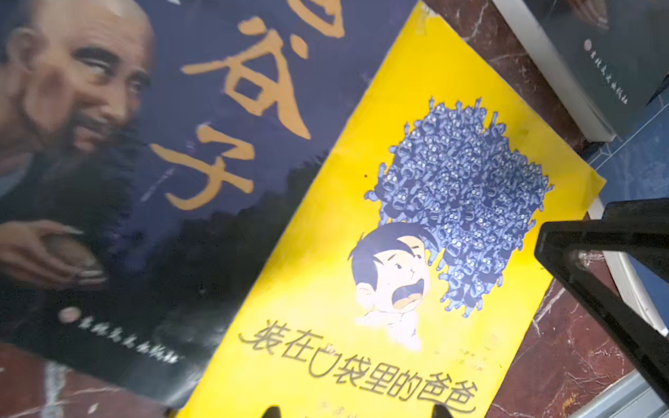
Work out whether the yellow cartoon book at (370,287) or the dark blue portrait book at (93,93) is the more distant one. the yellow cartoon book
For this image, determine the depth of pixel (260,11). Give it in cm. 13.9 centimetres
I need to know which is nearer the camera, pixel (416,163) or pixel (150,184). pixel (150,184)
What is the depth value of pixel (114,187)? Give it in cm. 13.5 centimetres
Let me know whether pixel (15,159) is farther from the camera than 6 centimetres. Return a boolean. true
